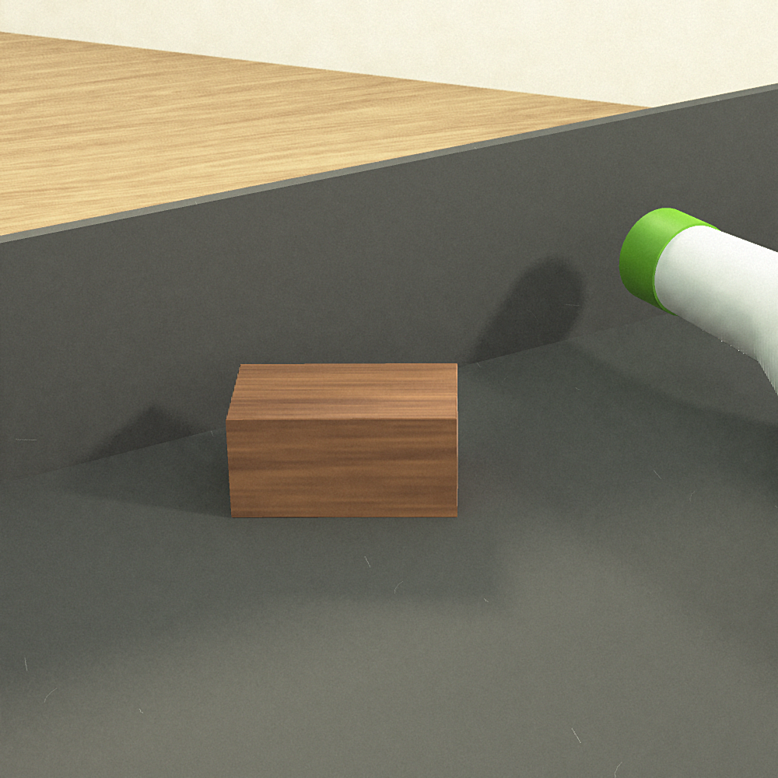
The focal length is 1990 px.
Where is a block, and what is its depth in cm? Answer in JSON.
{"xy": [344, 440], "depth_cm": 53.8}
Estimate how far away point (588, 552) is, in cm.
52.7
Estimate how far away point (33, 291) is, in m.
0.556
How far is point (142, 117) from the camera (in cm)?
334.6
